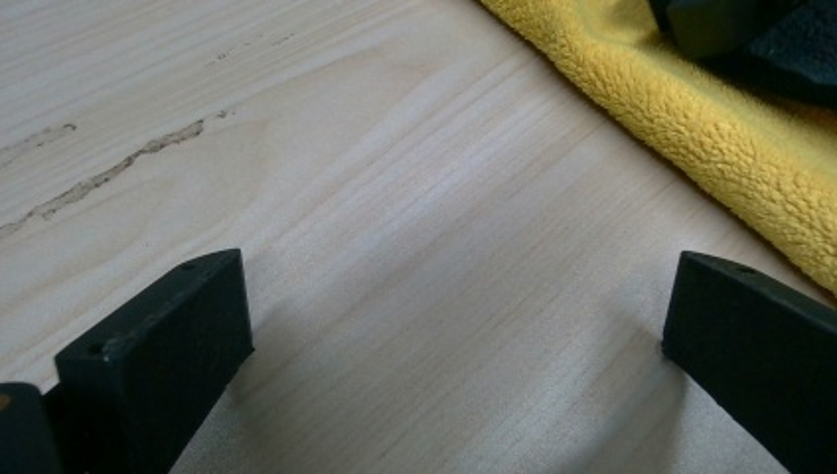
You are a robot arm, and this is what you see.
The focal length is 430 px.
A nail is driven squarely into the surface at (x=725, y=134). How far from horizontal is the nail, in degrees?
Roughly 73°
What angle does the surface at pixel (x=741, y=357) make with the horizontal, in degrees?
Roughly 84°
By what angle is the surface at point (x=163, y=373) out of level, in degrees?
Roughly 84°
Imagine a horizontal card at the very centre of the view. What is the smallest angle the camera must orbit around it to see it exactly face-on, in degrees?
Roughly 26°
